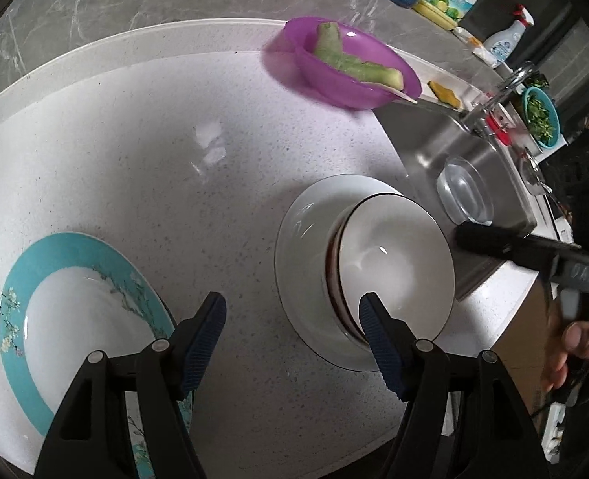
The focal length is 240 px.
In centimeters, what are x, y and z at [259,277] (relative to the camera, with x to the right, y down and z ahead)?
(-2.9, 3.1, 19.7)

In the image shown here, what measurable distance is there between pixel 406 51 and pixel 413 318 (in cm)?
55.4

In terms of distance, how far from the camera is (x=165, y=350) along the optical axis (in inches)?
2.84

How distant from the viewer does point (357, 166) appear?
0.271 metres

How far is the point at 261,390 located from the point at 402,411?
0.156 m

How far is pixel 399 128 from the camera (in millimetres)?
523

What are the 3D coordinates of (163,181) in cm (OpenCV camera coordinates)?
(-12.3, -5.4, 19.9)

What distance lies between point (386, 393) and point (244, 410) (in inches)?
5.34

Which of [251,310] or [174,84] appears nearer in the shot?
[251,310]

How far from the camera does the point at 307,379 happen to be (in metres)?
0.179

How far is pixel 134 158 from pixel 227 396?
23.6 centimetres

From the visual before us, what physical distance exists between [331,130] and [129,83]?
0.953 ft

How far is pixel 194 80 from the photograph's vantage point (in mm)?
250

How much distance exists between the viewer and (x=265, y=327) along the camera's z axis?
18.5 cm

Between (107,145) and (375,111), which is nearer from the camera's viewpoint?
(107,145)

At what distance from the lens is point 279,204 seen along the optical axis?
0.736 feet

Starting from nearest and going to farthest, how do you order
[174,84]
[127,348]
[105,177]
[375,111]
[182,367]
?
1. [182,367]
2. [127,348]
3. [105,177]
4. [174,84]
5. [375,111]

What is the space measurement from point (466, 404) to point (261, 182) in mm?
227

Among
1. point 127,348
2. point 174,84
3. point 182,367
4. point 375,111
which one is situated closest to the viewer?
point 182,367

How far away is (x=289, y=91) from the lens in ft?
0.941

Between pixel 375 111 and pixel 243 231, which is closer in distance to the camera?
pixel 243 231

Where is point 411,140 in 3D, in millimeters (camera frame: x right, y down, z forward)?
(336, -282, 592)

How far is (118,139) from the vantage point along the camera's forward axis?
196mm
